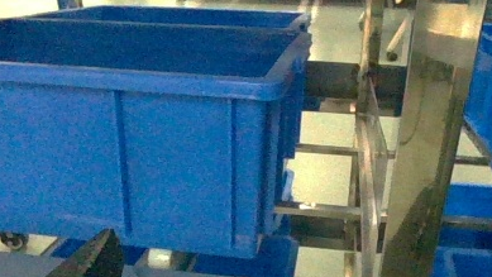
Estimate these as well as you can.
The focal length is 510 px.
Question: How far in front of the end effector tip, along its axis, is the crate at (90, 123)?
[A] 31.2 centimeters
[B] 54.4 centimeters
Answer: [A]

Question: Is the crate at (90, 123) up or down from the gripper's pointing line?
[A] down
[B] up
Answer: [A]

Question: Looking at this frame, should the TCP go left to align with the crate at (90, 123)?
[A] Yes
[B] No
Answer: [A]

